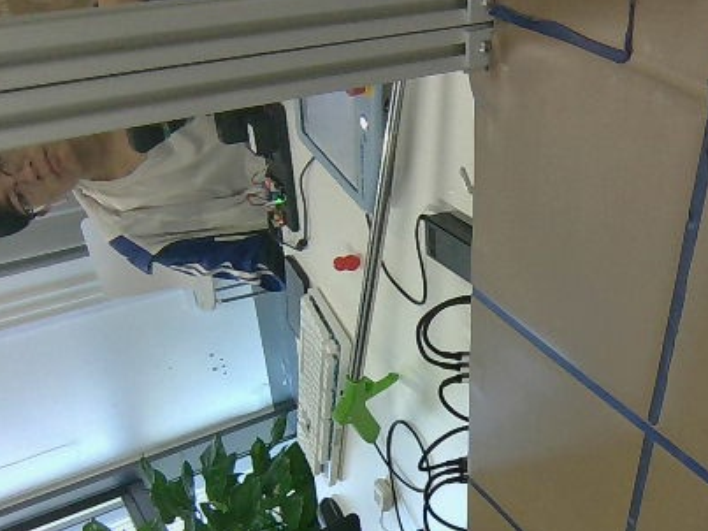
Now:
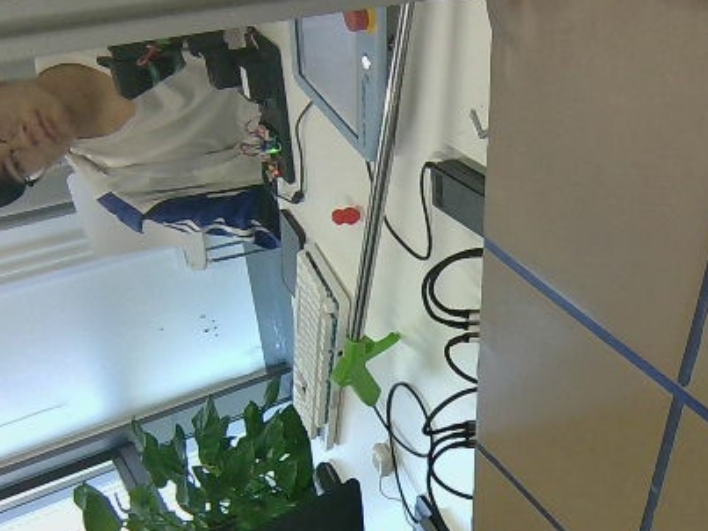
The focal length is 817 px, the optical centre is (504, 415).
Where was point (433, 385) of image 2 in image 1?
[429, 423]
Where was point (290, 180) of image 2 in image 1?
[295, 228]
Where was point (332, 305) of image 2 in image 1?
[334, 346]
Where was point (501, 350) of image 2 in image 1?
[489, 391]
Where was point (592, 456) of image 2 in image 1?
[575, 490]
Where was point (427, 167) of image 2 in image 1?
[421, 219]
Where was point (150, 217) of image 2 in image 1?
[159, 259]
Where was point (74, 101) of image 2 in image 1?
[90, 155]
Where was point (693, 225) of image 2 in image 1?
[655, 279]
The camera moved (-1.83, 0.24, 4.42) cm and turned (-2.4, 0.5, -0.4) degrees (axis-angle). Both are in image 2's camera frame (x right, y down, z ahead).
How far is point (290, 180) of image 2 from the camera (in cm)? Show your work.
In image 1: (295, 228)
Lens distortion: small
Without the rotation = (295, 228) rotated by (2.4, -0.5, 0.4) degrees = (287, 190)
Parallax in y = 190 - 180 = 10 px
Pixels from centre = 190 - 415 = -225 px
Depth = (focal length * move down - pixels from centre * move ahead) / parallax = (817 * 0.24 - (-225) * 4.42) / 10 = (196.08 - (-994.5)) / 10 = 1190.58 / 10 = 119.1 cm
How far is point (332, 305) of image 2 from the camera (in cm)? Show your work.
In image 1: (334, 346)
Lens distortion: small
Without the rotation = (334, 346) rotated by (2.4, -0.5, 0.4) degrees = (326, 310)
Parallax in x = 326 - 332 = -6 px, too small to triangulate
Depth ~ 120.7 cm
